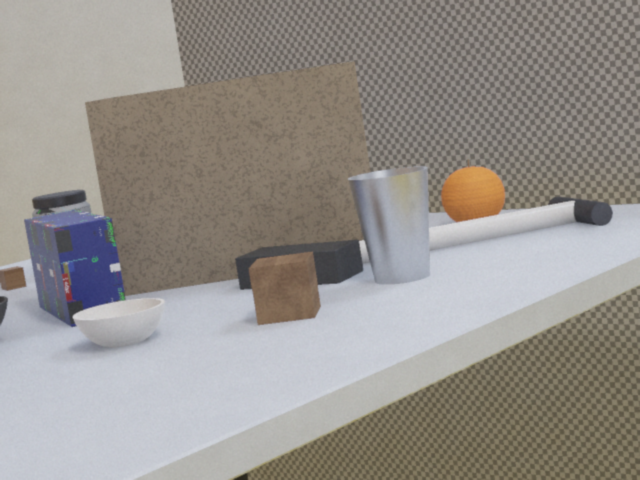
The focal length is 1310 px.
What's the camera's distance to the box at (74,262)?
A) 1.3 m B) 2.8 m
A
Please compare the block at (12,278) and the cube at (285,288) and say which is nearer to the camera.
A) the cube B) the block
A
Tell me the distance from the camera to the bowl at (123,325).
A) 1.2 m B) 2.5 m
A
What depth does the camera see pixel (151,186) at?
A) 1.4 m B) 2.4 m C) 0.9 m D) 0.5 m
A
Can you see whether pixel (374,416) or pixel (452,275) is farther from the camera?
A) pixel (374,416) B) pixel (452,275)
A
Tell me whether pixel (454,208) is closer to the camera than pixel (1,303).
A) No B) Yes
A
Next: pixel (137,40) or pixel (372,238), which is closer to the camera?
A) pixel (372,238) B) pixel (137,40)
A
